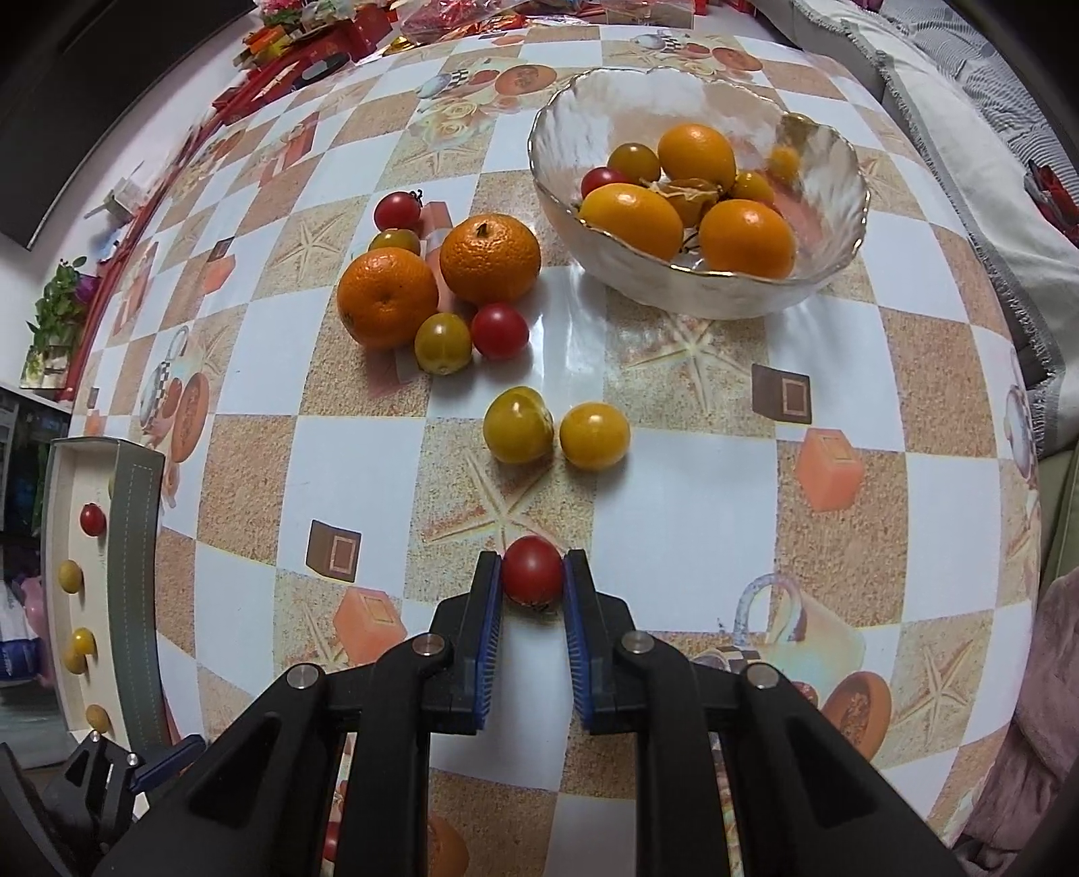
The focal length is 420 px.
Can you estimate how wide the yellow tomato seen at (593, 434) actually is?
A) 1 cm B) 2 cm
B)
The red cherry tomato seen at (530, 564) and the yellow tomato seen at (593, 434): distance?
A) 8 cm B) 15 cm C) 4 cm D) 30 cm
C)
